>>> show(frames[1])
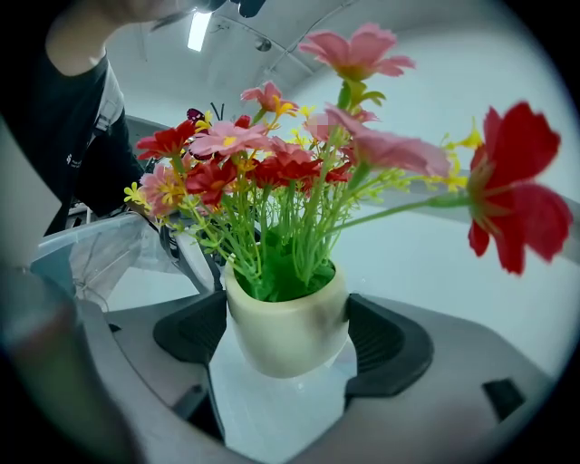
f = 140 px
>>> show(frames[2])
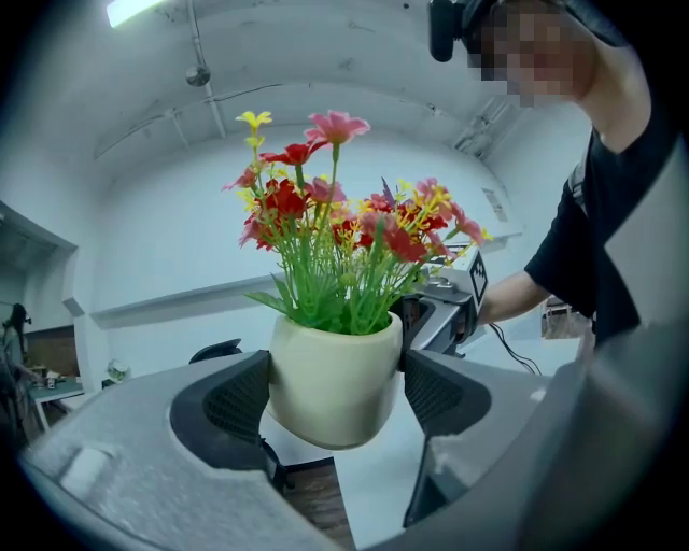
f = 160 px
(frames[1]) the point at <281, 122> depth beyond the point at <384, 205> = 88.8 centimetres
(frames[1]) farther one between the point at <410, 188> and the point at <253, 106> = the point at <253, 106>
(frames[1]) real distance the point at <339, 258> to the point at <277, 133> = 161.8 centimetres
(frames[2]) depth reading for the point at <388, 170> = 140.1 centimetres
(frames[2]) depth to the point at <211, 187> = 102.6 centimetres
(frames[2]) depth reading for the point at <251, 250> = 97.3 centimetres
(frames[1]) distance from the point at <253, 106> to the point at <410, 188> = 306.6 centimetres
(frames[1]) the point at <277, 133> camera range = 152.9 centimetres
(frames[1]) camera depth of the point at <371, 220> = 69.0 centimetres
